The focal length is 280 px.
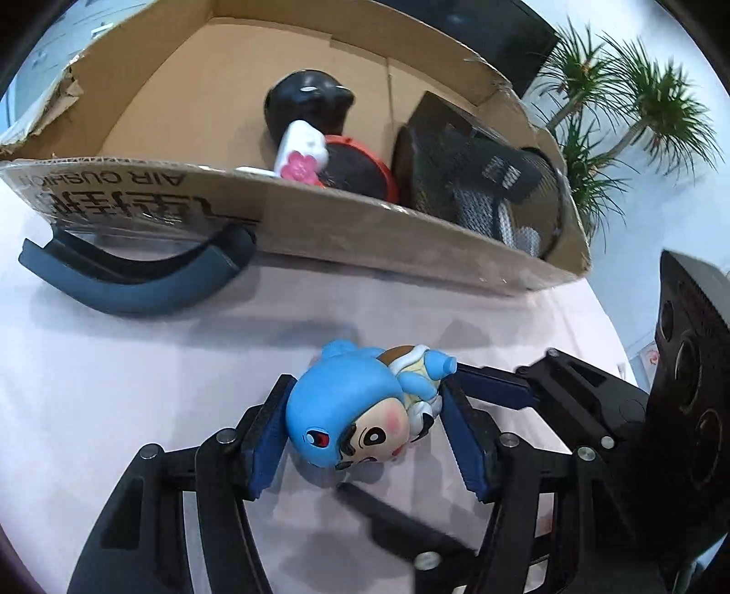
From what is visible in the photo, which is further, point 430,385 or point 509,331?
point 509,331

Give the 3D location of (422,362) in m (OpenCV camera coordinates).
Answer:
(0.028, 0.025, 0.131)

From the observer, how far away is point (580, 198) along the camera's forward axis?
862 millimetres

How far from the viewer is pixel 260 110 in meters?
0.17

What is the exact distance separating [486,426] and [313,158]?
0.16m

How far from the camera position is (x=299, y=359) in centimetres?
14.7

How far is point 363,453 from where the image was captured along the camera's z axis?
0.10 metres

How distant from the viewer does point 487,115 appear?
1.018ft

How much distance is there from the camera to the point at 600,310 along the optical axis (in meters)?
0.38

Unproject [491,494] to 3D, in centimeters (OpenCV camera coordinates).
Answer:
(3.9, 5.7, 6.7)

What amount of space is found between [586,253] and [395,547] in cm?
28.7

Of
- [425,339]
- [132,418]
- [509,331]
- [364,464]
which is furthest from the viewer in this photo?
[509,331]

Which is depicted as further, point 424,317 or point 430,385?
point 424,317

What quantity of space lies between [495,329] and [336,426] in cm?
18.5

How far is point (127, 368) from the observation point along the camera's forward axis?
0.333ft

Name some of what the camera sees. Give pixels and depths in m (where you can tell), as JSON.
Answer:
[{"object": "pink flower", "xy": [300, 160], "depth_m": 0.146}, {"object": "potted plant", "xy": [639, 101]}, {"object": "blue-hooded toy figurine", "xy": [361, 411], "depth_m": 0.102}, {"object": "open cardboard box", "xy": [365, 229]}, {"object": "black mesh holder", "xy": [479, 183]}, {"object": "red-rimmed dark disc", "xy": [361, 169]}]

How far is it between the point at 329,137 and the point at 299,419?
17.5 centimetres

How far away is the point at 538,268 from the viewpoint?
0.590 feet
